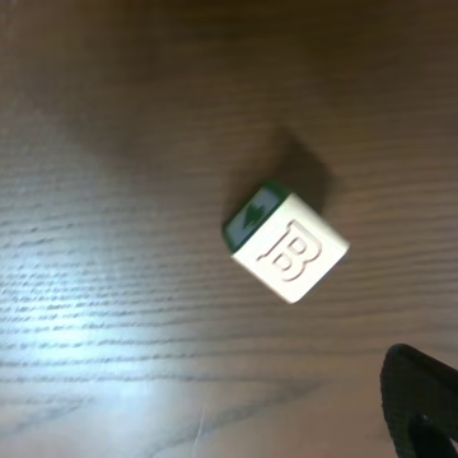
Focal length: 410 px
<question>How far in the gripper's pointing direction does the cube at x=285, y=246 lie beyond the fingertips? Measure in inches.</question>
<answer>2 inches.</answer>
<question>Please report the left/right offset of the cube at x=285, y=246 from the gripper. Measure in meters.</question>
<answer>Right 0.04 meters.</answer>
